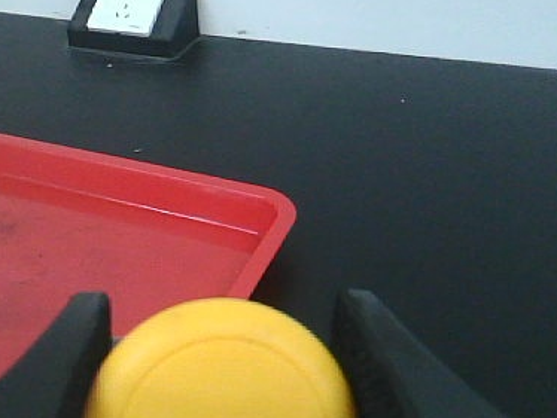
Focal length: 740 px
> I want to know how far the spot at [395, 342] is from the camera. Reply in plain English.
It's roughly 4.0 inches from the lens.
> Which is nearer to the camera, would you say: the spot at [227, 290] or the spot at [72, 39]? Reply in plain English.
the spot at [227, 290]
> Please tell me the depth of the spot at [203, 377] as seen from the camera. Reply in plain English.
4.1 inches.
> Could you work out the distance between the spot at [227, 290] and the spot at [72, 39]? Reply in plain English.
20.6 inches
